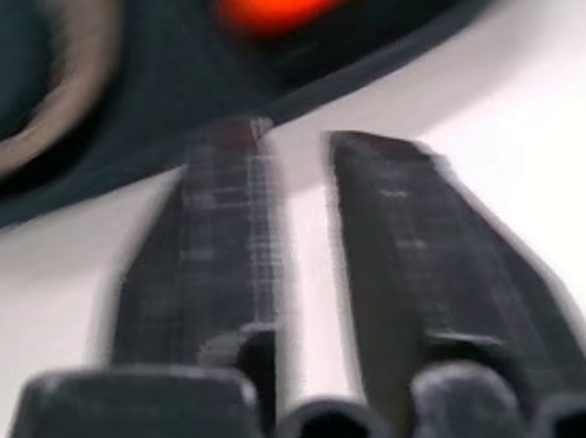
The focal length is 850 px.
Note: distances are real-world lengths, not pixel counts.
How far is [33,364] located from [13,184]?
0.03 metres

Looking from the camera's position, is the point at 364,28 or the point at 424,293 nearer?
the point at 424,293

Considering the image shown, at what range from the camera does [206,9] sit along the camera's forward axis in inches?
5.88

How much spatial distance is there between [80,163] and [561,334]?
0.287 feet

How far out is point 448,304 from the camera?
74mm

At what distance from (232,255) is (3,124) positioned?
80 mm

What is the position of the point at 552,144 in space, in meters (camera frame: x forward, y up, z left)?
(0.183, 0.016, -0.055)

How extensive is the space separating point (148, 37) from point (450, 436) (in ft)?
0.33

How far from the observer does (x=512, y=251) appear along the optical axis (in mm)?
82

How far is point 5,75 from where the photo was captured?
0.465 ft

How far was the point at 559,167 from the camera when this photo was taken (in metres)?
0.18

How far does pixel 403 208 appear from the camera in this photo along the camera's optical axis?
86 millimetres

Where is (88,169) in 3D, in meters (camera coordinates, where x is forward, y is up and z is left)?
(0.137, 0.008, 0.033)

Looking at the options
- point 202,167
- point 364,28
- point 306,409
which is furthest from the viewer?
point 364,28

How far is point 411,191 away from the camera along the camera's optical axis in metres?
0.09

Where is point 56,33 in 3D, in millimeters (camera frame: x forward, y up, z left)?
(142, 32, 41)

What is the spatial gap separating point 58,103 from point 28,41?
0.01 m

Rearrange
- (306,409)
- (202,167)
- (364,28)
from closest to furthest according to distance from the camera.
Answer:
(306,409)
(202,167)
(364,28)

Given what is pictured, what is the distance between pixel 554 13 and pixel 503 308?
12.9 cm

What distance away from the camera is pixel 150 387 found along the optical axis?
6.5 cm

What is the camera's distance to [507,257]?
0.267ft

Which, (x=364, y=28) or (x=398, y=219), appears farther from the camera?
(x=364, y=28)
